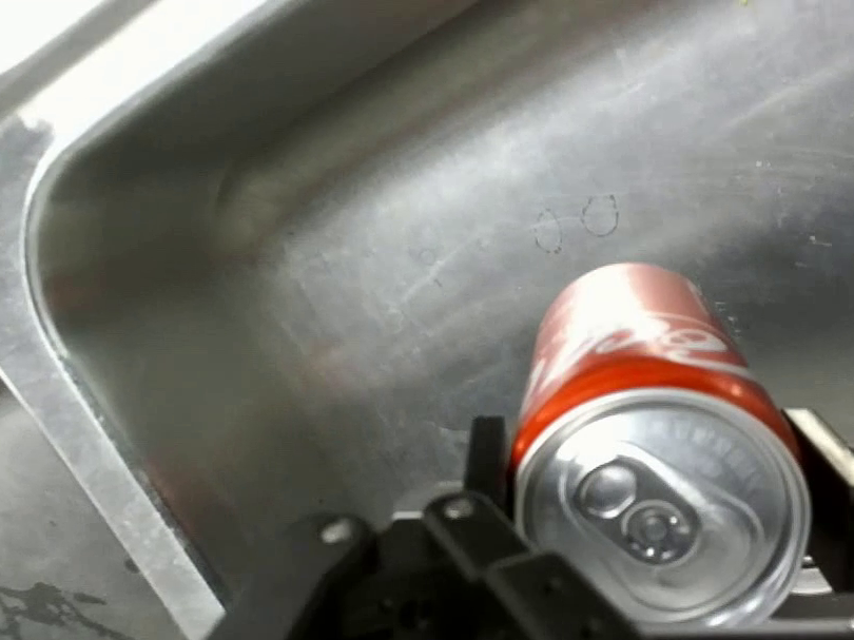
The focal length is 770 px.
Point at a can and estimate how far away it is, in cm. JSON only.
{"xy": [660, 491], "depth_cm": 14.2}
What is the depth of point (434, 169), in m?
0.324
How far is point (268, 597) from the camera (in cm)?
10.2
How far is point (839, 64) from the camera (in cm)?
28.5
